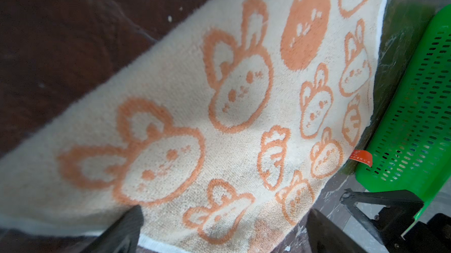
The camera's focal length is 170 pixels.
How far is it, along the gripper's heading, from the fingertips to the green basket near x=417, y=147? 6.1 inches.
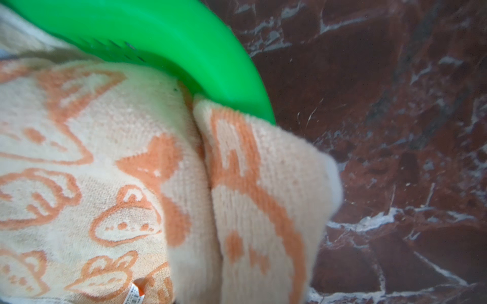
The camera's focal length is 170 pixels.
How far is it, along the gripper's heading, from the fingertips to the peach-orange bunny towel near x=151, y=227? 1.3 inches.
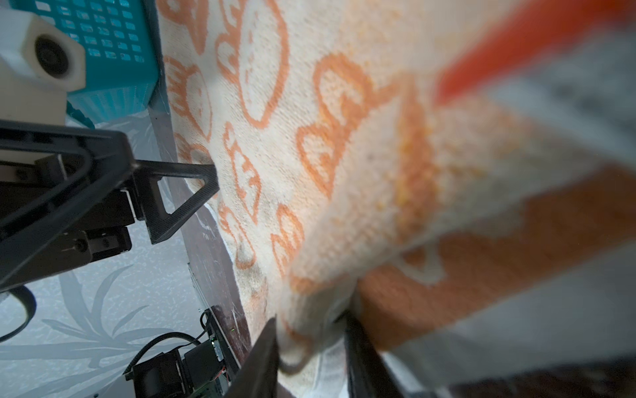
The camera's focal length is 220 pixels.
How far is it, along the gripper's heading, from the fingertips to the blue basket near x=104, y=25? 9.3 inches.
